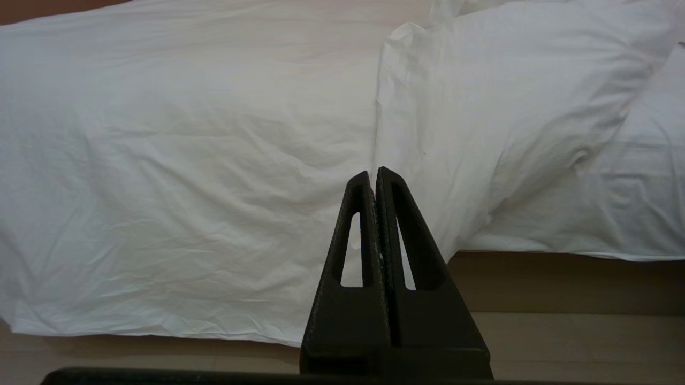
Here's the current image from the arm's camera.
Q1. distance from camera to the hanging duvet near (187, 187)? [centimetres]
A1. The hanging duvet near (187, 187) sits about 53.9 centimetres away.

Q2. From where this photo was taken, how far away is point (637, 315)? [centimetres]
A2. Estimated at 90.5 centimetres.

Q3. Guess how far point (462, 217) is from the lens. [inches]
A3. Roughly 19.3 inches from the viewpoint.

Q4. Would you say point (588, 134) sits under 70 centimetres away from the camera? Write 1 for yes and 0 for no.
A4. 1

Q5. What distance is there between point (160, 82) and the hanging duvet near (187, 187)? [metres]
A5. Roughly 0.173 metres in a straight line.

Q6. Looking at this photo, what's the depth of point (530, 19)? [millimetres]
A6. It's 543 millimetres away.

